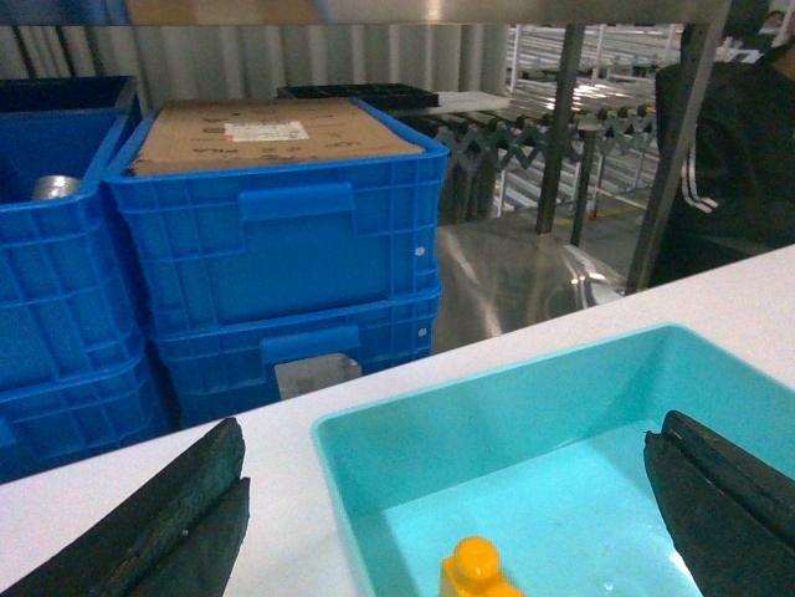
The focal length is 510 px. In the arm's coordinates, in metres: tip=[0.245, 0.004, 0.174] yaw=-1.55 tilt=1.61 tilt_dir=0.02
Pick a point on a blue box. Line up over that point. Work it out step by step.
Blue box: at (277, 241)
Spot straight below the gripper: below the image
Offset right in the image ≈ -0.135 m
Offset up in the image ≈ 0.388 m
Image right, in the arm's axes = (cos(yaw), sin(yaw)) = (cos(-1.55), sin(-1.55)) = (0.021, -1.000)
Image up, in the arm's axes = (-sin(yaw), cos(yaw)) = (1.000, 0.021)
Move = offset right × image right + offset up × image up = -0.135 × (0.021, -1.000) + 0.388 × (1.000, 0.021) = (0.385, 0.143) m
Goal = tip + move = (0.245, 0.004) + (0.385, 0.143) = (0.630, 0.147) m
Distance to move = √(0.385² + 0.143²) = 0.411 m
Already lined up (within 0.02 m)? 0.411 ≥ 0.02, so no
